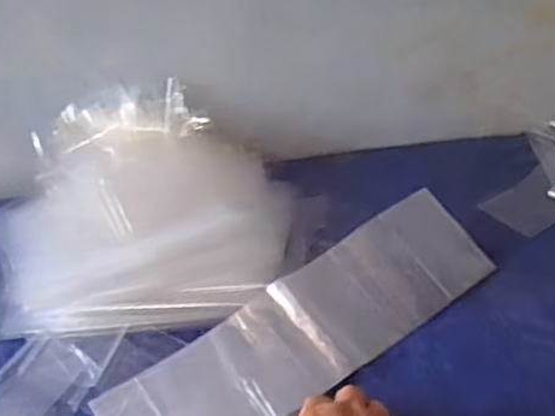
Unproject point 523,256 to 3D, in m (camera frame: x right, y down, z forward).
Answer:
(0.231, 0.046, 0.674)

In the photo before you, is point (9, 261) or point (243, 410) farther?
point (9, 261)

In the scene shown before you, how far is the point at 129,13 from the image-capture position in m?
0.721

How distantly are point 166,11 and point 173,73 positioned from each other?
0.210 ft

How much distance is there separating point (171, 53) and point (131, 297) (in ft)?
0.879

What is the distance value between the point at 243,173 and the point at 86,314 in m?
0.210

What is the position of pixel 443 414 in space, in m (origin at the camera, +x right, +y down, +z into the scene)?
(0.125, 0.156, 0.540)

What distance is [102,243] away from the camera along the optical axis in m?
0.662

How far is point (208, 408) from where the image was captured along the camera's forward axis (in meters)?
0.545

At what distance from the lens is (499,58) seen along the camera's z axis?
0.783 m

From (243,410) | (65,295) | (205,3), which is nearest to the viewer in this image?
(243,410)

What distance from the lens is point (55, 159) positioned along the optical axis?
73.2 cm

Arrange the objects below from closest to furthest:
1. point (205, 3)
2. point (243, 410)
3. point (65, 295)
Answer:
point (243, 410)
point (65, 295)
point (205, 3)

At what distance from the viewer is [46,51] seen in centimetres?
72.3

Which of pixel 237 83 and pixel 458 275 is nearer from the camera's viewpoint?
pixel 458 275

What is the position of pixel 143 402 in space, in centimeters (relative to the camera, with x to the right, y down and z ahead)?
(-10.4, 15.1, 54.9)

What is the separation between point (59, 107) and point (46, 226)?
0.139 meters

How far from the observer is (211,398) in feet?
1.806

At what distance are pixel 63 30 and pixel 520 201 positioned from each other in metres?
0.499

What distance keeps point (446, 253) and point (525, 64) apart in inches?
10.78

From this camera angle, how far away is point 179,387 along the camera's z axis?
558mm

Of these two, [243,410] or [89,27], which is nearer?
[243,410]

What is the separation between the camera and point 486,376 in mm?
566
